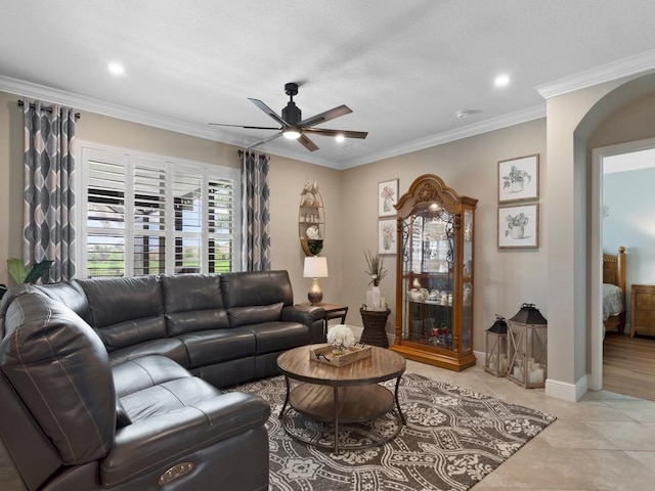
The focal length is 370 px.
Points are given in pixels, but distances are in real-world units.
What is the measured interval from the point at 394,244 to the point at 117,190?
3.65 m

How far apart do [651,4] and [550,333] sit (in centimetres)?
260

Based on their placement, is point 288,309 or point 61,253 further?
point 288,309

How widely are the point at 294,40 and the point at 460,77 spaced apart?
1.53 m

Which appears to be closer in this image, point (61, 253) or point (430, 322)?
point (61, 253)

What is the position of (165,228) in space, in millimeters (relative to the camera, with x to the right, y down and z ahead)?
(-1949, -203, 4391)

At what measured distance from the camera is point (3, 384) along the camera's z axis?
1.17m

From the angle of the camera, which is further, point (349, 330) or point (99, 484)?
point (349, 330)

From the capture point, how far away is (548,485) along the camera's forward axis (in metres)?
2.07

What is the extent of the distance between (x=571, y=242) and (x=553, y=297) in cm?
52

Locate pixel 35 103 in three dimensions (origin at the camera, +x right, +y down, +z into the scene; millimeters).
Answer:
(-2781, -1349, 3479)

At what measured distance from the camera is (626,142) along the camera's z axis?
11.1 feet

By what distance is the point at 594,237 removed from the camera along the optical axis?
354 cm

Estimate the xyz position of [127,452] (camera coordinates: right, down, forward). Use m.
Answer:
(-0.72, 0.75, 1.32)

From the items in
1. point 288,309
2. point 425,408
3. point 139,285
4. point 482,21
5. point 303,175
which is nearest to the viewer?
point 482,21

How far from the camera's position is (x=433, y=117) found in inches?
166

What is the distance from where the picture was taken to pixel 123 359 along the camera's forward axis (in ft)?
9.50

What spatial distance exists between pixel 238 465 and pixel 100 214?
3.35m

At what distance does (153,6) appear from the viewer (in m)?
2.33

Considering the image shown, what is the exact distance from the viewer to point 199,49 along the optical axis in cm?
282

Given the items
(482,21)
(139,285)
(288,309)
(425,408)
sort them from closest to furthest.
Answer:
(482,21) < (425,408) < (139,285) < (288,309)

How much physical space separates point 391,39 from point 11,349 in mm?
2812

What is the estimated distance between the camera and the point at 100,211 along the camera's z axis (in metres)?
3.93
